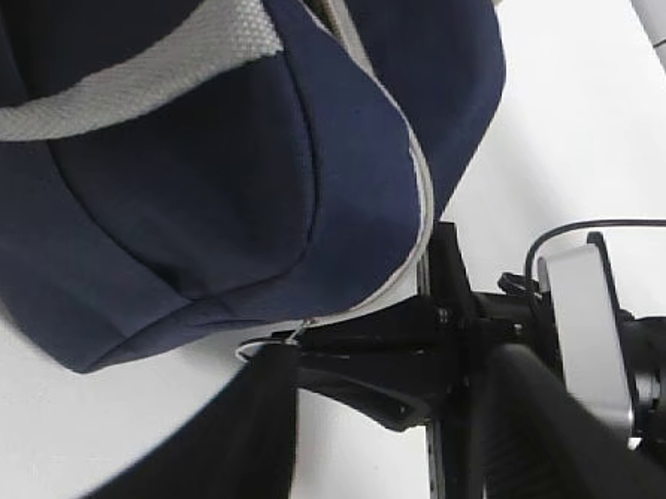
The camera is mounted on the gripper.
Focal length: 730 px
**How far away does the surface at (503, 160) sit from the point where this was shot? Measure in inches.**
21.9 in

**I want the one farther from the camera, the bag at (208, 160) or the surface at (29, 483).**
the surface at (29, 483)

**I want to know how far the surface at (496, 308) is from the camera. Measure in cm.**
29.4 cm

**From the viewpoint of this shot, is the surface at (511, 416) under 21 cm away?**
yes

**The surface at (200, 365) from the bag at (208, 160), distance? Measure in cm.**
18.9 cm

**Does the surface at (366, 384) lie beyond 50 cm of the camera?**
no

